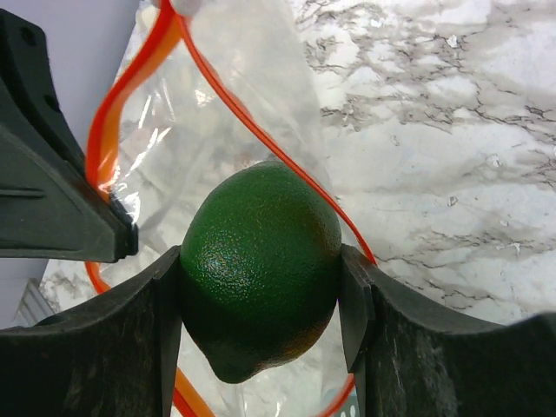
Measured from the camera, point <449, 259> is 28.4 cm away.
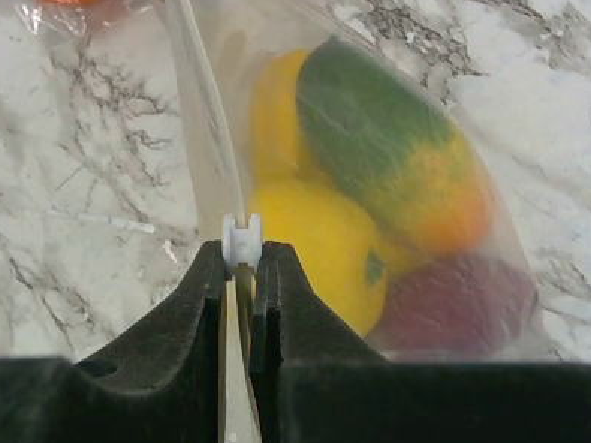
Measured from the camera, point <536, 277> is 36.3 cm away.
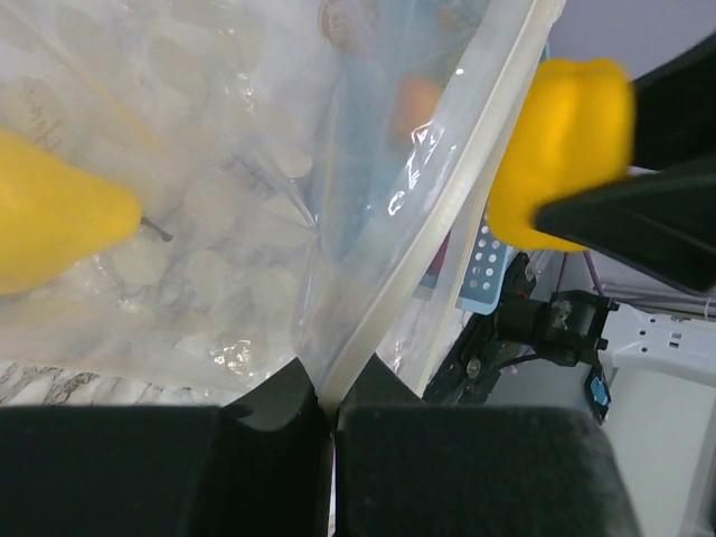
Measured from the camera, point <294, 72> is 34.7 cm away.
